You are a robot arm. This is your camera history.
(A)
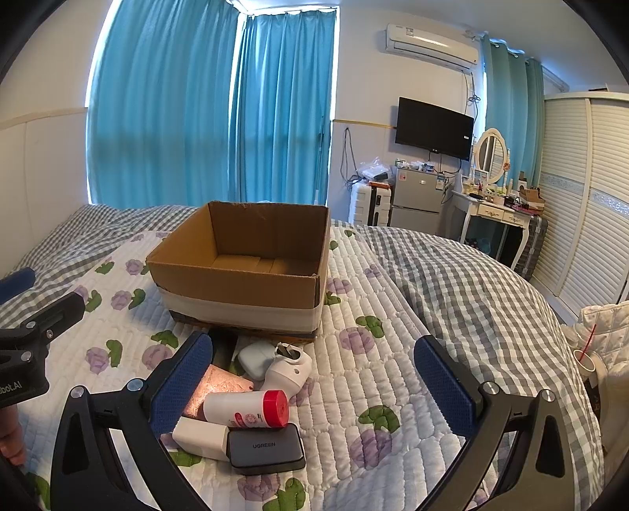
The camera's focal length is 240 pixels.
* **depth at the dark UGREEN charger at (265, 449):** 0.159 meters
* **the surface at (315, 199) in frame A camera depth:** 2.257 meters
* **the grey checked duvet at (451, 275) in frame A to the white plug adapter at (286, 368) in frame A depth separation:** 0.101 meters
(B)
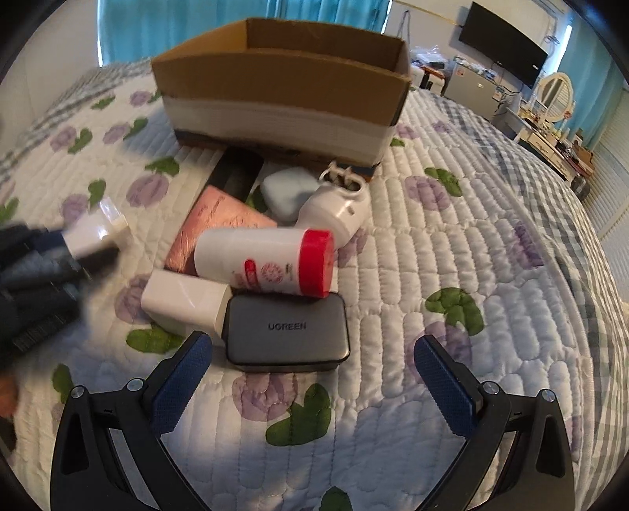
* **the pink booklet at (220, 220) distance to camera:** 0.160 meters
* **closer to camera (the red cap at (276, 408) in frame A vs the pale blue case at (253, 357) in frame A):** The red cap
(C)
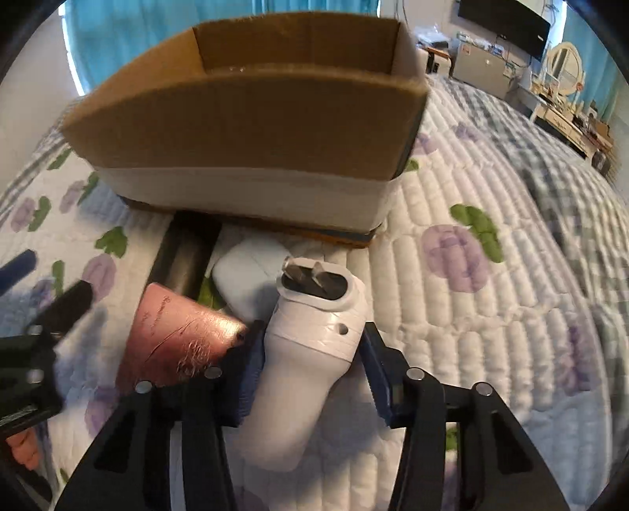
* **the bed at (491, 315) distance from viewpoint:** 0.104 meters
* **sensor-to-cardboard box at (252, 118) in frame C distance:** 0.070 meters
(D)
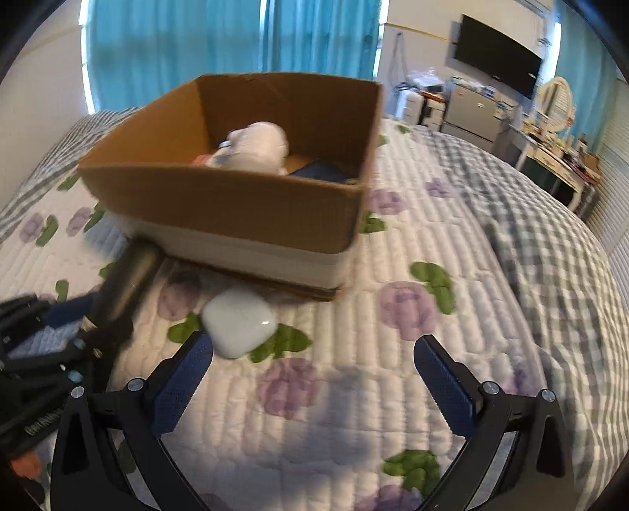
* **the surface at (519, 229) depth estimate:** 0.171 meters
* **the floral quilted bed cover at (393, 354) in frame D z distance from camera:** 0.141 meters
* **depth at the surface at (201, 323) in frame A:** 0.301 meters
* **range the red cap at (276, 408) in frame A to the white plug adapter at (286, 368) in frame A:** 0.063 meters
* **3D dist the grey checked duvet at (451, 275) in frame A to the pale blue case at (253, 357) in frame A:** 0.308 meters
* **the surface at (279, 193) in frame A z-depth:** 2.260 meters
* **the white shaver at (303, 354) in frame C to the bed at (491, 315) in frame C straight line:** 0.102 meters
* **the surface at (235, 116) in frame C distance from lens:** 0.069 meters
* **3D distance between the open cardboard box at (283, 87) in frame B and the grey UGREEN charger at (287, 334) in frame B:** 0.162 meters
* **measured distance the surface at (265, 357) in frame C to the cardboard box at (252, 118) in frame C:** 0.097 meters
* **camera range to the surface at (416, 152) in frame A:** 1.827 meters
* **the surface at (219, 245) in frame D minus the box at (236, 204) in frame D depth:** 0.032 meters
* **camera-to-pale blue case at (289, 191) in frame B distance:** 0.188 meters
